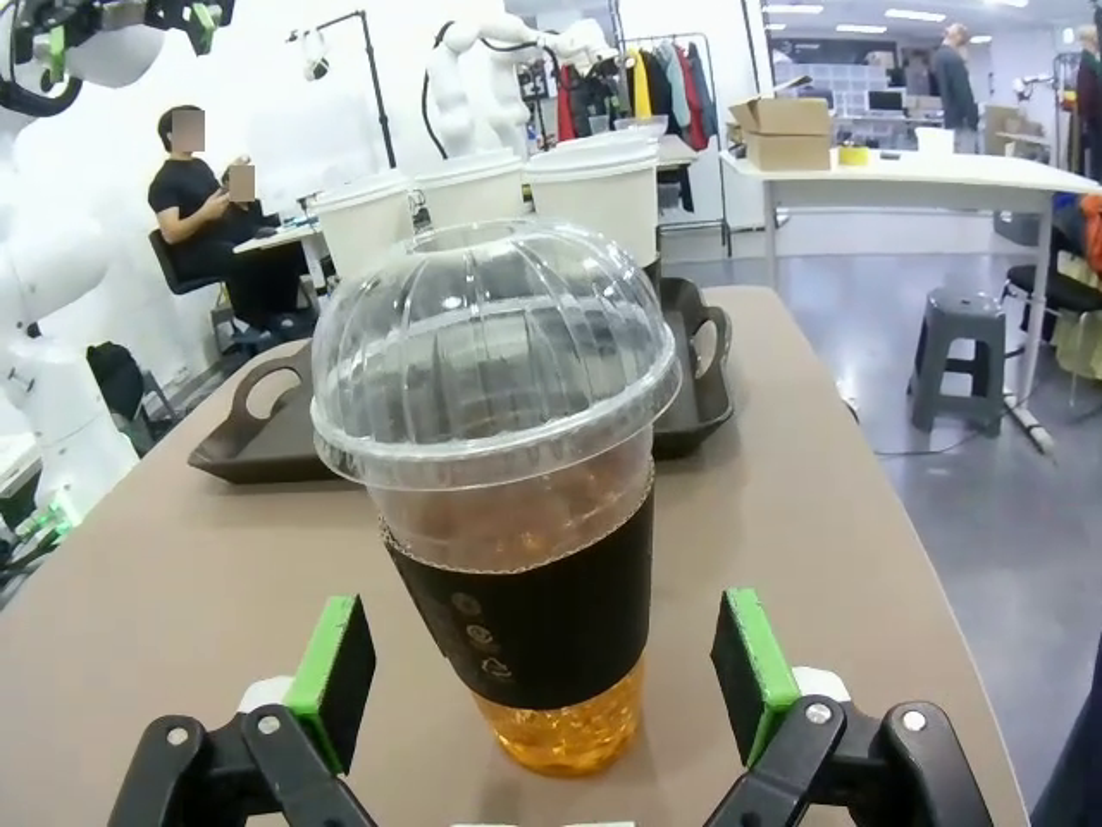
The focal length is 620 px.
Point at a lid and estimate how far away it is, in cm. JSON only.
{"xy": [500, 354], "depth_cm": 11.7}
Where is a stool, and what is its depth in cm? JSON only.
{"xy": [958, 314], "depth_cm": 162.3}
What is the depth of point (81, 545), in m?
0.38
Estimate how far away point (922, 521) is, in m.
1.44
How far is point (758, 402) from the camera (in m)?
0.41
